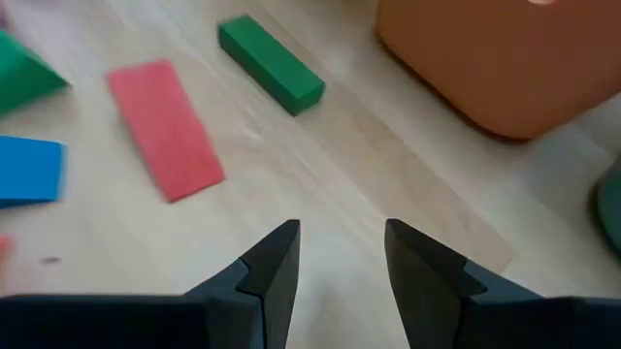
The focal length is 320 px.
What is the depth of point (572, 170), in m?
0.214
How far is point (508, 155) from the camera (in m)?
0.208
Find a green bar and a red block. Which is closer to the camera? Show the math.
Green bar: pixel (294, 85), depth ≈ 17.9 cm
Red block: pixel (171, 140), depth ≈ 14.2 cm
Depths: 14.2 < 17.9
Answer: red block
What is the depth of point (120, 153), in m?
0.150
